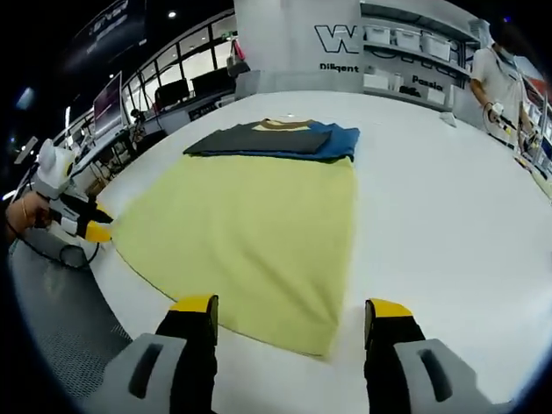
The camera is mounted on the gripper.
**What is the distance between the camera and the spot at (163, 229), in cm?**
Depth: 20.6 centimeters.

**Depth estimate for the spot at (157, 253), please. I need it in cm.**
17.8 centimeters or so.

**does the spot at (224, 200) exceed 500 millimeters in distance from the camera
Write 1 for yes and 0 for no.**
0

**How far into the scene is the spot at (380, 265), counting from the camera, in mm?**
132 millimeters from the camera.

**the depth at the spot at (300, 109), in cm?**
It's about 54.2 centimeters away.

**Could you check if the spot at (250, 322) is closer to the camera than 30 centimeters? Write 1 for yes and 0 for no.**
1

